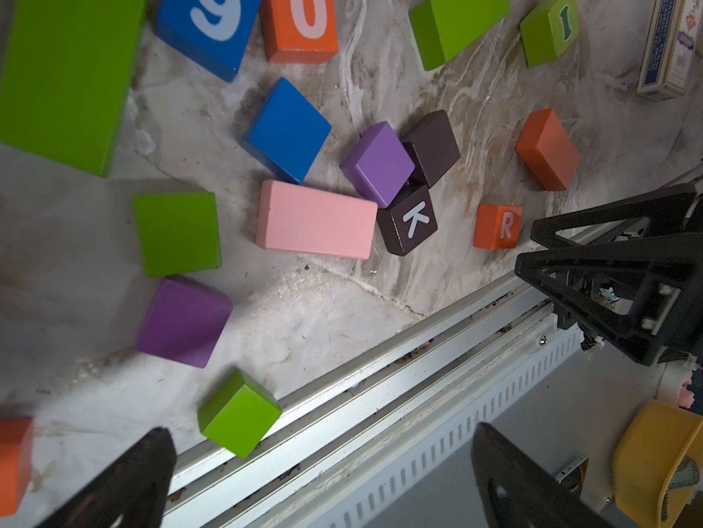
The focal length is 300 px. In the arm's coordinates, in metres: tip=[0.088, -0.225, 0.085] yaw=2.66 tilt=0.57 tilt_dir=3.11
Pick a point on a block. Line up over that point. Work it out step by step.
Block: pixel (74, 38)
Spot straight below the gripper: (251, 339)
Gap right in the picture ≈ -0.054 m
Gap up in the picture ≈ 0.115 m
Picture right, in the arm's axes = (cos(yaw), sin(yaw)) = (cos(2.66), sin(2.66)) = (-0.886, 0.463)
Picture up, in the arm's axes = (-sin(yaw), cos(yaw)) = (-0.463, -0.886)
Move = gap right · picture right + gap up · picture up = -0.054 · (-0.886, 0.463) + 0.115 · (-0.463, -0.886) = (-0.005, -0.127) m
Target = tip + move = (0.088, -0.225) + (-0.005, -0.127) = (0.083, -0.352) m
Length of the move = √((-0.005)² + (-0.127)²) = 0.127 m
Lined up before moving (within 0.02 m)? 0.127 ≥ 0.02, so no
